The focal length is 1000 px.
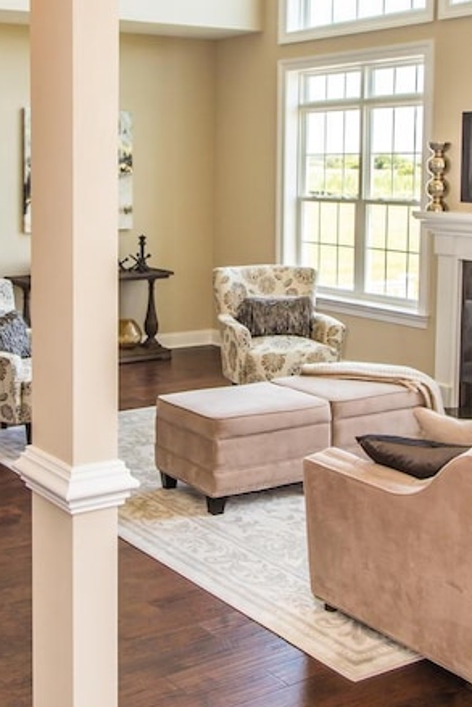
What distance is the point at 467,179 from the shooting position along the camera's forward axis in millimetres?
6653

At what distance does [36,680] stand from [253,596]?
4.86 feet

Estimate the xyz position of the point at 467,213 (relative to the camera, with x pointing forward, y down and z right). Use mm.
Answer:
(6679, -937, 1525)

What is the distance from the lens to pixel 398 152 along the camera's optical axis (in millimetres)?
7437

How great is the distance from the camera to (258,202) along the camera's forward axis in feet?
28.5

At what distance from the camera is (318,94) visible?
8103 mm

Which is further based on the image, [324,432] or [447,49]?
[447,49]

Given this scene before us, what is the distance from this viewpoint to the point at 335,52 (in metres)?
7.67

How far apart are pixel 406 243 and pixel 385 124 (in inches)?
36.2

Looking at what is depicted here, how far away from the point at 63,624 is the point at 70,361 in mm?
636

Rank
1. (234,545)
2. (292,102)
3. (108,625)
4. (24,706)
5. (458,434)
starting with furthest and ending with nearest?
1. (292,102)
2. (234,545)
3. (458,434)
4. (24,706)
5. (108,625)

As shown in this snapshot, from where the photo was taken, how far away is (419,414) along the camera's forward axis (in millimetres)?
3845

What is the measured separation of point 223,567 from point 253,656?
2.44ft

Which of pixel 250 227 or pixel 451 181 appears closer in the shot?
pixel 451 181

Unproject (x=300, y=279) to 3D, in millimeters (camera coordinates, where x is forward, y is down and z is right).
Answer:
(7473, -561, 475)

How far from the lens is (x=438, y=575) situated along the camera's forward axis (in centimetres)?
320

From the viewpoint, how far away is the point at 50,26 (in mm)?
2178

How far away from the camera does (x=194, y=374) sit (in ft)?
26.2

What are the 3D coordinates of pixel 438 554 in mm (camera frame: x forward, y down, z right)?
(3174, 598, 607)

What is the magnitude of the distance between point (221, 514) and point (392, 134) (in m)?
3.79

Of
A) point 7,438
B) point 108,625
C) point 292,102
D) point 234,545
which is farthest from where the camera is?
point 292,102

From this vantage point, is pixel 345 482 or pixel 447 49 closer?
pixel 345 482

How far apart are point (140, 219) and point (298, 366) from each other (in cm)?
274
